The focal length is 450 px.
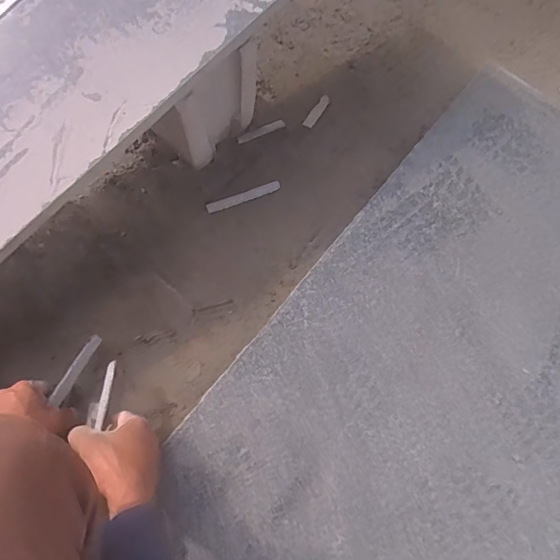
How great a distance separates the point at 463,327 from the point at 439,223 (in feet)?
0.533

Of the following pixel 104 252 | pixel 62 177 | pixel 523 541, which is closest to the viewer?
pixel 62 177

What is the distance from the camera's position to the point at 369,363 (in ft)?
2.077

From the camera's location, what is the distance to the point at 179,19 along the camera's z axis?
0.546 m

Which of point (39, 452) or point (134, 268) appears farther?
point (134, 268)

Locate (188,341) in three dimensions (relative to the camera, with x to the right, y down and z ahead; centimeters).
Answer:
(-13.6, 9.1, 66.6)

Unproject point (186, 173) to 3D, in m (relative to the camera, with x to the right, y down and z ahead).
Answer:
(-0.151, -0.172, 0.726)

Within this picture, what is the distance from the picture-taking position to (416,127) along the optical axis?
747 millimetres

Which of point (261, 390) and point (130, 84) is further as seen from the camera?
point (261, 390)

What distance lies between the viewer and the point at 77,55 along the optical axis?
0.548 metres

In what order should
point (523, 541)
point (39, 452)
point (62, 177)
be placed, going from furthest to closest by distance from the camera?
point (523, 541), point (62, 177), point (39, 452)

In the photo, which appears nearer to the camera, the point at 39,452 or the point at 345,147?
the point at 39,452

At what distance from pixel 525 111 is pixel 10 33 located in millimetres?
770

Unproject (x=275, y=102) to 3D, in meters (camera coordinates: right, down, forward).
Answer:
(-0.008, -0.305, 0.771)

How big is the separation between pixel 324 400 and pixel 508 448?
0.255 meters

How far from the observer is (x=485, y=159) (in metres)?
0.725

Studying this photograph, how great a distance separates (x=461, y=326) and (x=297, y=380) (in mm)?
250

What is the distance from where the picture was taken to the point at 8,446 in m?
0.311

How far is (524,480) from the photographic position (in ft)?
1.961

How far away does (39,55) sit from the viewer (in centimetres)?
54.7

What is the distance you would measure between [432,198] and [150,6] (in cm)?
47.2

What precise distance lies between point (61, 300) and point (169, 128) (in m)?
0.307

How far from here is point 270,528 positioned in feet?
1.892
